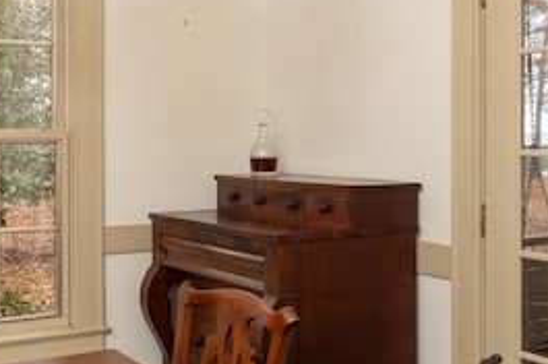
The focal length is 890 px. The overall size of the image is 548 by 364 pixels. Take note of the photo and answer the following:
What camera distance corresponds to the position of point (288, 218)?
3322 mm

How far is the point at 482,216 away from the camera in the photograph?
2949 mm

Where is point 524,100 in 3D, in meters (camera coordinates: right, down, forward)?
(0.80, -0.26, 2.79)

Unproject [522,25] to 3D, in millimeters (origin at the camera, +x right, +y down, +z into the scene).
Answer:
(797, -503, 2790)

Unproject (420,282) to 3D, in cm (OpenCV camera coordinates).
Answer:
(53, 36, 321)

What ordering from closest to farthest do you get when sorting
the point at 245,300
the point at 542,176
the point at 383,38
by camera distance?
the point at 245,300 → the point at 542,176 → the point at 383,38

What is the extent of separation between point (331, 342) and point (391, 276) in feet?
1.05

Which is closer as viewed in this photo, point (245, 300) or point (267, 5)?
point (245, 300)

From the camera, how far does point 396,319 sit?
10.4ft

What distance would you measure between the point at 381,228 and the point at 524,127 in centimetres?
63

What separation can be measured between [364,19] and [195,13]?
87 centimetres

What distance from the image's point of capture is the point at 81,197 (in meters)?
3.79

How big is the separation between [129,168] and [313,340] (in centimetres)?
128

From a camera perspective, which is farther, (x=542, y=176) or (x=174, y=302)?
(x=174, y=302)

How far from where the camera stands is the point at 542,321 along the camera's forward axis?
2.76m

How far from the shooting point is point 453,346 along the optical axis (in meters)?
3.04

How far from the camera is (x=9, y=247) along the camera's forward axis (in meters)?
3.79

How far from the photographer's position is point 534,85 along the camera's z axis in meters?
2.76

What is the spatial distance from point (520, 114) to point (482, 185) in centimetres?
28

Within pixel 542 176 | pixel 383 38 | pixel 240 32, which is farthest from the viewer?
pixel 240 32

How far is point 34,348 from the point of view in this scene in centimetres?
375

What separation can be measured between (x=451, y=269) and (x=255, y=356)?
1218 millimetres

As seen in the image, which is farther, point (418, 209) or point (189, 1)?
point (189, 1)
